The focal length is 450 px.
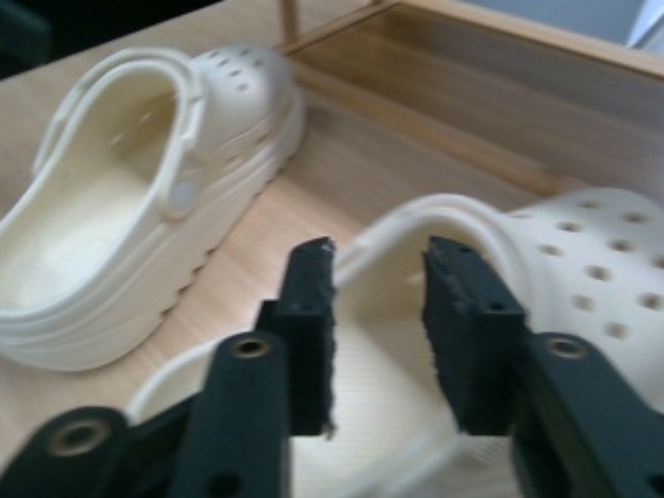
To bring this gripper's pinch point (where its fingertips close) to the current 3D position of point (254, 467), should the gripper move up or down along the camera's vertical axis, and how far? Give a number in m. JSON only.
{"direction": "down", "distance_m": 0.018}

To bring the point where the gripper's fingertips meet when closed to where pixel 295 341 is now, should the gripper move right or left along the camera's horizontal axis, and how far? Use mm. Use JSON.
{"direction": "left", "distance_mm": 17}

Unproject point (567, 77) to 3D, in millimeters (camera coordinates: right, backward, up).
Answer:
(211, -397, 153)

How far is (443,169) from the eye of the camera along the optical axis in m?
0.326

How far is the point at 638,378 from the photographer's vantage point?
6.21 inches

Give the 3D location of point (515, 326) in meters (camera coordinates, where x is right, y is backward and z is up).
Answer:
(0.031, -0.075, -0.013)

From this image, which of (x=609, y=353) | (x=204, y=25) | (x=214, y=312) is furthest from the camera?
(x=204, y=25)

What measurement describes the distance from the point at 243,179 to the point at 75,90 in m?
0.113

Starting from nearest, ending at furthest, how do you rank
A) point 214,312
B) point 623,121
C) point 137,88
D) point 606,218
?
point 606,218 < point 214,312 < point 137,88 < point 623,121

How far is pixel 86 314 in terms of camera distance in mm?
210

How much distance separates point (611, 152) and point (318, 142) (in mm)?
217

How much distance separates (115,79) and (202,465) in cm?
27.5

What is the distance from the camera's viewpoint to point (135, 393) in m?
0.217

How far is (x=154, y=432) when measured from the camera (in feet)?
0.206

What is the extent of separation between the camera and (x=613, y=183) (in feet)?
0.985

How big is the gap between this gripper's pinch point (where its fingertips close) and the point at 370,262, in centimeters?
5.8

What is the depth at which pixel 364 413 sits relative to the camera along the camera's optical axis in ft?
0.645

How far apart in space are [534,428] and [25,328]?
0.217 meters

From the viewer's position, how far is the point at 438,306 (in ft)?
0.305

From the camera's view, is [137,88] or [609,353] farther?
[137,88]

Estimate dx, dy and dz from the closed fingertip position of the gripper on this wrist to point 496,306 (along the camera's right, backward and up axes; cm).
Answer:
(1.7, 3.5, -0.3)

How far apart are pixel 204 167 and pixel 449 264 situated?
19.6 centimetres

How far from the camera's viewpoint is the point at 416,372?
204 millimetres

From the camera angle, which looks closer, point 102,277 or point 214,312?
point 102,277

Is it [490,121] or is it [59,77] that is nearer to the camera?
[490,121]

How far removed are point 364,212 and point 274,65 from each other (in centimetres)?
11.9

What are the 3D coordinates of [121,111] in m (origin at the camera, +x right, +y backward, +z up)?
(-0.132, -0.285, 0.087)
